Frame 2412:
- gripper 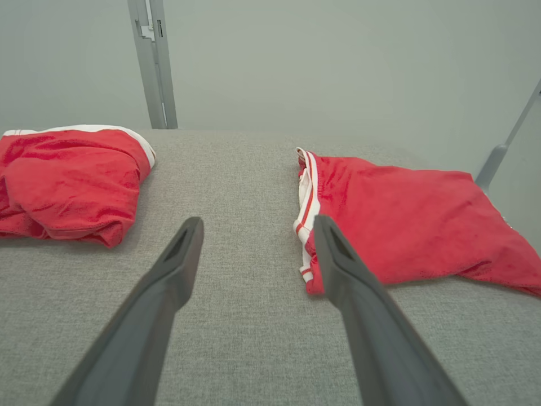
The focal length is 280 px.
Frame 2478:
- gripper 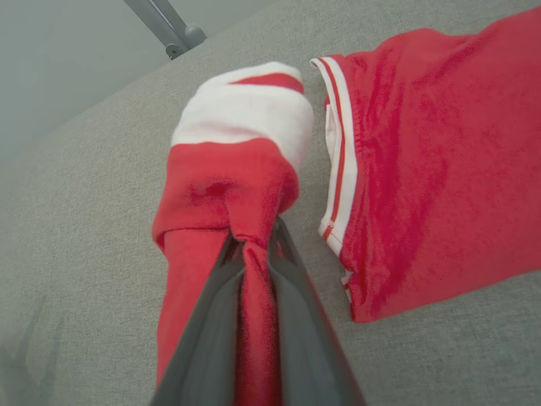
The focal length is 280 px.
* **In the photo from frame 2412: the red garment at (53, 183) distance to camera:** 20.0 cm
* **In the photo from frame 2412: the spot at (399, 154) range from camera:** 42.0 cm
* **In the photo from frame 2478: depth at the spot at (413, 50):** 20.2 cm
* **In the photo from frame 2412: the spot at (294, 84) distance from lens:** 63.9 cm
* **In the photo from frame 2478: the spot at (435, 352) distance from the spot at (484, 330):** 2.8 cm
